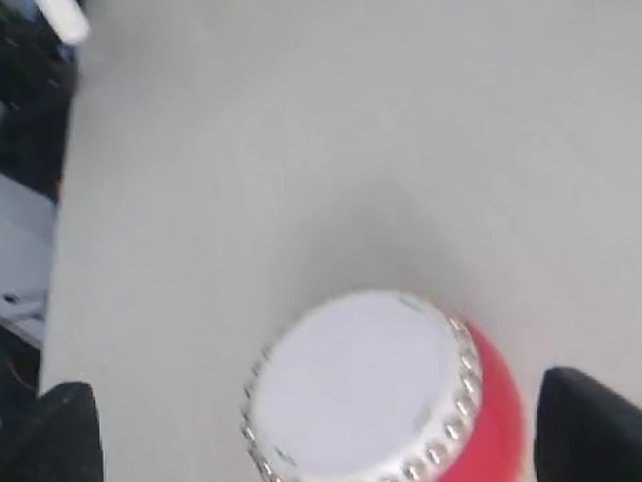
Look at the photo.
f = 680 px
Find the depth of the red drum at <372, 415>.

30.9 cm

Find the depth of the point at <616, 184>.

46.7 cm

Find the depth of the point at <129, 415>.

53.2 cm

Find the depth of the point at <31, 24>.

103.6 cm

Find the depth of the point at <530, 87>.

57.1 cm

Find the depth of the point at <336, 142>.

64.5 cm

